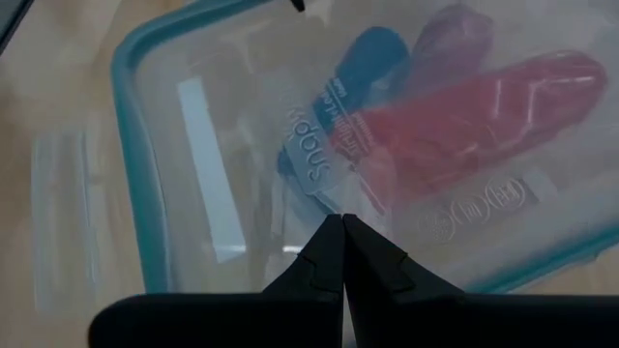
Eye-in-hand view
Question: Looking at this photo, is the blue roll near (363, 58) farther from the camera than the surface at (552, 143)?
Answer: yes

